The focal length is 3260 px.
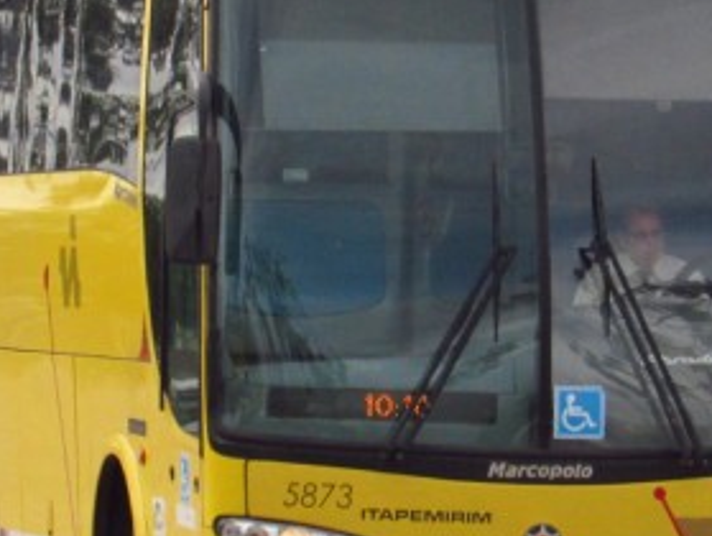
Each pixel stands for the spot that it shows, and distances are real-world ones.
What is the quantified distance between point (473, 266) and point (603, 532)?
1.10 m

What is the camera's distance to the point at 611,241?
1234cm

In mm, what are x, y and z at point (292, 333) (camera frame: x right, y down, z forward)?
(-237, 242, 12095)

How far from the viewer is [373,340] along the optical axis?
1208 cm

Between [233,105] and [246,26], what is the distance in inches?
13.7

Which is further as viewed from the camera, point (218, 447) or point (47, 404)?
point (47, 404)

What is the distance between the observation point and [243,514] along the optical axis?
12005 mm

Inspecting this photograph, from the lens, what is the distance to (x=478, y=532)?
12.1m

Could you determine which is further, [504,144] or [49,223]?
[49,223]

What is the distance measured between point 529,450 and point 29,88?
4.28m

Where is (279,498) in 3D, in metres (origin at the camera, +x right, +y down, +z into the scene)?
(-0.28, 0.85, 12.01)

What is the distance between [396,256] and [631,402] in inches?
40.7

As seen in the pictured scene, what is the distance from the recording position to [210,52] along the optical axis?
40.6ft

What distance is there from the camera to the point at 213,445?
475 inches

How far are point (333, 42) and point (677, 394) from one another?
1877 mm

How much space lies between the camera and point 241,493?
1201 cm

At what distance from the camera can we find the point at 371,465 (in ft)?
39.3

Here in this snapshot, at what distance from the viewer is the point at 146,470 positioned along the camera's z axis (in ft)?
42.8

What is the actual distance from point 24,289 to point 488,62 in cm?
356

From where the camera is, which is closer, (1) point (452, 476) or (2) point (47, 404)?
(1) point (452, 476)

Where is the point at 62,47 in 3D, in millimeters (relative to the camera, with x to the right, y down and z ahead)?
(-1349, -1014, 14947)
